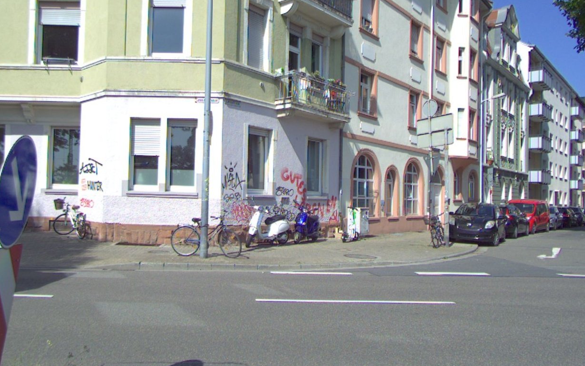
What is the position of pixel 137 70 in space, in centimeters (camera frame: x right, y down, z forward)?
(-442, -308, 1303)

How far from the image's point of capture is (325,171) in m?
17.7

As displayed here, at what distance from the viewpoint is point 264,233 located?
13.6 m

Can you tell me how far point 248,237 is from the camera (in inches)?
521

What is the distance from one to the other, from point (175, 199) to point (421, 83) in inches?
640

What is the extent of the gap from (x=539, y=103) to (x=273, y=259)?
4001 cm

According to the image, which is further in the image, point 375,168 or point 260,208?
point 375,168

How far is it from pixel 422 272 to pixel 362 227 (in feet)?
27.4

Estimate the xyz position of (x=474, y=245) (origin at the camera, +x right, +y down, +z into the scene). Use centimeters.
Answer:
(605, 202, 1658)

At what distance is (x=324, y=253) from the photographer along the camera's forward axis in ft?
40.1

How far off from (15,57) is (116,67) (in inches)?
145

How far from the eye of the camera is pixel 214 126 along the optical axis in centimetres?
1315

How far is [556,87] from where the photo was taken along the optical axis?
184 ft

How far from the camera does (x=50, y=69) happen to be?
13773mm

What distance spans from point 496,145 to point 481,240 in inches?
791

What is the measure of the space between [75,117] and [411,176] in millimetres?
16791

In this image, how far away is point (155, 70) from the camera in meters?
13.0

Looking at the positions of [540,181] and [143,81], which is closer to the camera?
[143,81]

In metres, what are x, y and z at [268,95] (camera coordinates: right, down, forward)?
(-0.80, -2.67, 14.92)

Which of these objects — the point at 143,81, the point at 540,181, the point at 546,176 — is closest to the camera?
the point at 143,81

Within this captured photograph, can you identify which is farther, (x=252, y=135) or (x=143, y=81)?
(x=252, y=135)

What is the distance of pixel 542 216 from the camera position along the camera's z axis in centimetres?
2885

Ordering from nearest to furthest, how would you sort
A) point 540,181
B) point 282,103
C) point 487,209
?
point 282,103 < point 487,209 < point 540,181
